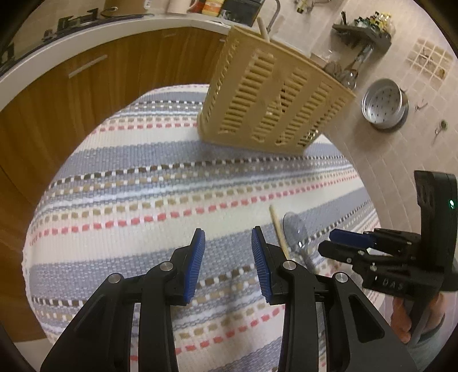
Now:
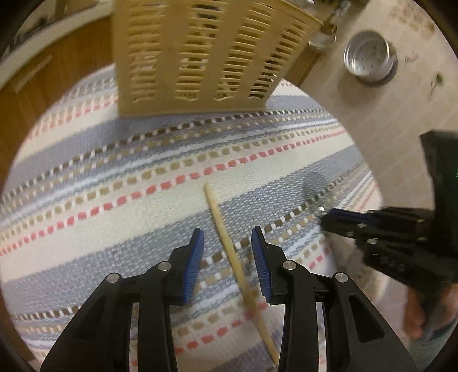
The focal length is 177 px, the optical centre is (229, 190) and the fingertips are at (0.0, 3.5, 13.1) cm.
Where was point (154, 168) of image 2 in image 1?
[235, 188]
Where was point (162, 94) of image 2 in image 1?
[242, 132]
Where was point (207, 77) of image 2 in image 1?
[276, 127]
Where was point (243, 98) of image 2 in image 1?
[292, 145]
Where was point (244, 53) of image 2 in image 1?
[304, 115]
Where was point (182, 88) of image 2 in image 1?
[257, 131]
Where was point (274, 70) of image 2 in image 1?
[318, 128]
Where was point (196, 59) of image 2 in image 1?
[275, 114]
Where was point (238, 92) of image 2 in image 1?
[290, 141]
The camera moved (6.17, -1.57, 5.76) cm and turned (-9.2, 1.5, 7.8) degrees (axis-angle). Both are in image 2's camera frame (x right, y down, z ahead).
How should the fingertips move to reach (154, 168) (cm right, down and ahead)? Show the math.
In image 1: (235, 188)
Lens distortion: too large to triangulate
Depth ≈ 13.7 cm
Right of the camera ≈ -6.3 cm
Down from the camera ≈ -1.8 cm
Offset = (right, down, depth) − fingertips = (-6.3, -1.8, 13.7) − (0.0, 3.5, 13.1) = (-6.3, -5.3, 0.6) cm
Between the fingers? no
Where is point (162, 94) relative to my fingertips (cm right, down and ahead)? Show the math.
In image 1: (242, 132)
Lens distortion: too large to triangulate
Depth ≈ 13.8 cm
Right of the camera ≈ -6.2 cm
Down from the camera ≈ -9.0 cm
Offset = (right, down, depth) − fingertips = (-6.2, -9.0, 13.8) − (0.0, 3.5, 13.1) = (-6.2, -12.5, 0.7) cm
Between the fingers? no
